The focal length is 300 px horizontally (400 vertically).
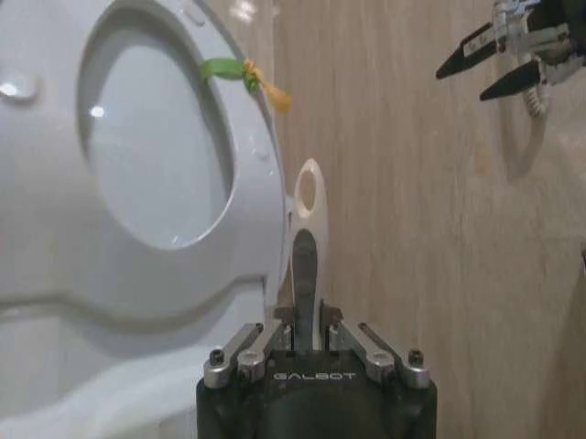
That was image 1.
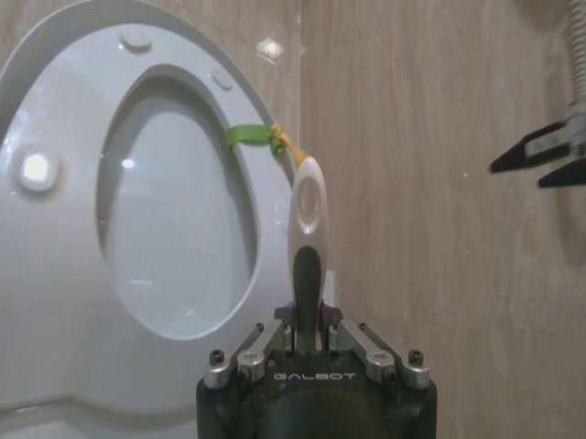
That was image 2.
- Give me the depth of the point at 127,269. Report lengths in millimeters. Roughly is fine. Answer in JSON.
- {"result_mm": 382}
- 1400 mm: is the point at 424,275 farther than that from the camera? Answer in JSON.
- {"result": false}
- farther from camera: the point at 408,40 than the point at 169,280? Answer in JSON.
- {"result": true}
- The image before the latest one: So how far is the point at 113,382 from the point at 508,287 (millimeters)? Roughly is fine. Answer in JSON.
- {"result_mm": 635}
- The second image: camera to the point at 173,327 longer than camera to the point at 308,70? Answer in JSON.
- {"result": false}
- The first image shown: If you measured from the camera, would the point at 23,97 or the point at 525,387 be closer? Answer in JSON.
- {"result": "point at 23,97"}
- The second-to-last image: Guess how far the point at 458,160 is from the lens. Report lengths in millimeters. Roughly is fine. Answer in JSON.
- {"result_mm": 599}
